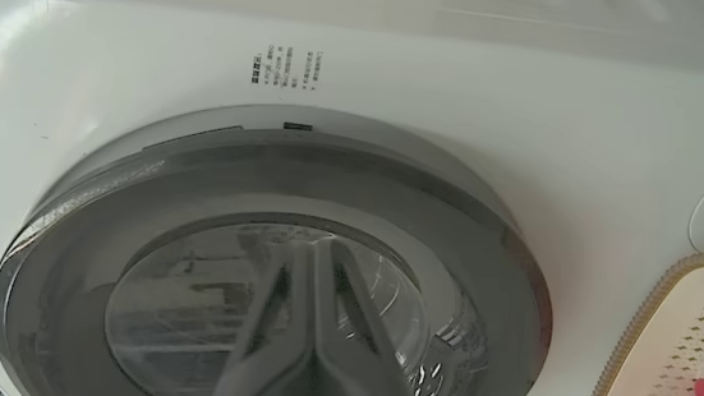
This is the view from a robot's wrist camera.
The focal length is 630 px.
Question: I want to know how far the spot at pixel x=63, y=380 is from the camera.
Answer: ~545 mm

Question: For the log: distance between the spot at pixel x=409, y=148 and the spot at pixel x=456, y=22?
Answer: ~93 mm

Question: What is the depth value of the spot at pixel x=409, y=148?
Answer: ~431 mm

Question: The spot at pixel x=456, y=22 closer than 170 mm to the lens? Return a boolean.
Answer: False

